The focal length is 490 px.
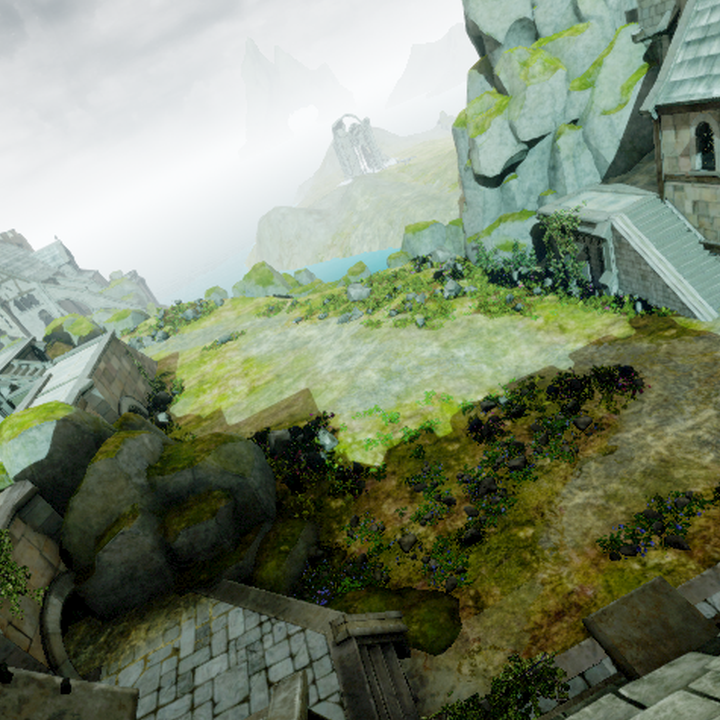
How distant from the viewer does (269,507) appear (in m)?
18.2

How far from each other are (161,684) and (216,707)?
7.66ft

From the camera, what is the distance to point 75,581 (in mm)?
16414

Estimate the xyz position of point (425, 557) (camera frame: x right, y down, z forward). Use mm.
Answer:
(2082, 6294, 14977)

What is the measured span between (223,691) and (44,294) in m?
69.4

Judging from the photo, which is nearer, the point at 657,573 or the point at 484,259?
the point at 657,573

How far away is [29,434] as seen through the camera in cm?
1685

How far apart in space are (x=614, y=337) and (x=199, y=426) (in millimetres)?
21264

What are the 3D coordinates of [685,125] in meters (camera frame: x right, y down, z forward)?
(12.99, -9.27, 19.84)

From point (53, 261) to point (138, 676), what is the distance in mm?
77249

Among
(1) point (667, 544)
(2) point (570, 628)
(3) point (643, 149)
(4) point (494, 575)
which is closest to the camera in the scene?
(2) point (570, 628)

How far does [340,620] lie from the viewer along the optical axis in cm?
1294

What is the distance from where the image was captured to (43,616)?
14.4m

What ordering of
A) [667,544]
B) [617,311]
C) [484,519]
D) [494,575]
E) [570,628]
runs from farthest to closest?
1. [617,311]
2. [484,519]
3. [494,575]
4. [667,544]
5. [570,628]

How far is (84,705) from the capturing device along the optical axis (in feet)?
15.2

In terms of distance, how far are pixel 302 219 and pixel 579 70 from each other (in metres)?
57.8

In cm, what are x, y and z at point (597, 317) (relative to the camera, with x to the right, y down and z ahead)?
(1121, -192, 2287)

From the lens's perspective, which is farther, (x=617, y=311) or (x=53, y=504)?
(x=617, y=311)

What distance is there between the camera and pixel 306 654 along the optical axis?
41.4 ft

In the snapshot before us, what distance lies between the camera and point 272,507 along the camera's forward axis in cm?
1846

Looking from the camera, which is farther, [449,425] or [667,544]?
[449,425]

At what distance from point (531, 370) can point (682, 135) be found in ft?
36.3

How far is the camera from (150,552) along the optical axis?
1627 cm
